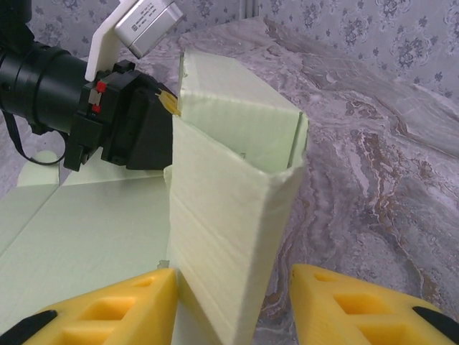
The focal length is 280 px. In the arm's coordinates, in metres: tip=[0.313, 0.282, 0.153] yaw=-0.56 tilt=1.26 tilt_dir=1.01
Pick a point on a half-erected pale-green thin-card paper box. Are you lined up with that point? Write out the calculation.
Half-erected pale-green thin-card paper box: at (237, 172)
Spot straight below the gripper: (233, 279)
Offset right in the image ≈ 0.001 m
Offset up in the image ≈ -0.001 m
Image right, in the arm's axes = (cos(yaw), sin(yaw)) = (cos(-0.56), sin(-0.56)) = (0.847, -0.531)
Image up, in the arm's axes = (-sin(yaw), cos(yaw)) = (0.531, 0.847)
Move = offset right × image right + offset up × image up = 0.001 × (0.847, -0.531) + (-0.001) × (0.531, 0.847) = (0.000, -0.001) m
Goal = tip + move = (0.313, 0.282) + (0.000, -0.001) = (0.313, 0.281) m
Distance to move = √(0.000² + (-0.001)²) = 0.001 m
Lined up (within 0.02 m)? 0.001 < 0.02, so yes
